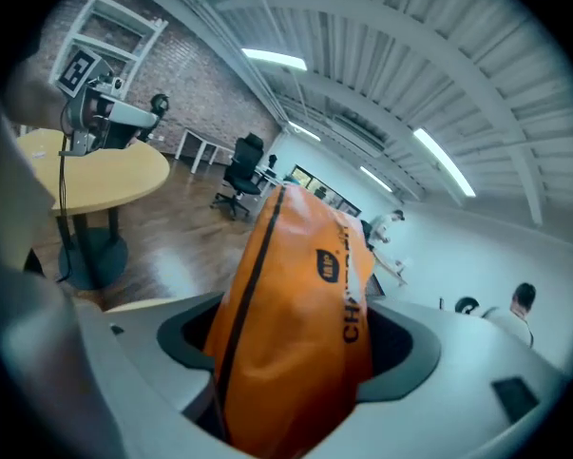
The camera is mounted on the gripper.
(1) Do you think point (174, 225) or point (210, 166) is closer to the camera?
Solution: Point (174, 225)
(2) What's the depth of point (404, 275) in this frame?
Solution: 8.5 ft
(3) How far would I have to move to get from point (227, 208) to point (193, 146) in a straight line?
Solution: 6.8 ft
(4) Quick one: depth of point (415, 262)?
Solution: 8.0 ft
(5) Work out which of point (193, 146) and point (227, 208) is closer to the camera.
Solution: Point (227, 208)
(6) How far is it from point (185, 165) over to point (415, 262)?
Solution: 17.5 ft
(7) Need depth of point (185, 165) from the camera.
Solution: 8.4 ft
